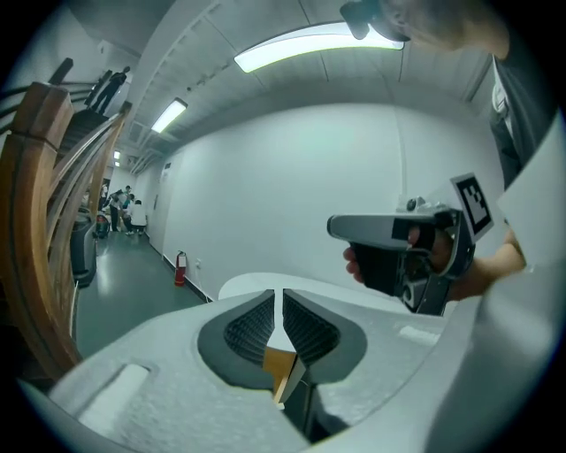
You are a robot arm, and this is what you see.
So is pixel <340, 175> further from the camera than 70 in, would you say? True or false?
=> False
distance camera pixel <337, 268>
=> 818 mm
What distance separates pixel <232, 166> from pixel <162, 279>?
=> 1843 mm
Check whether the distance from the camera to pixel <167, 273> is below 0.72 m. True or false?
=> False
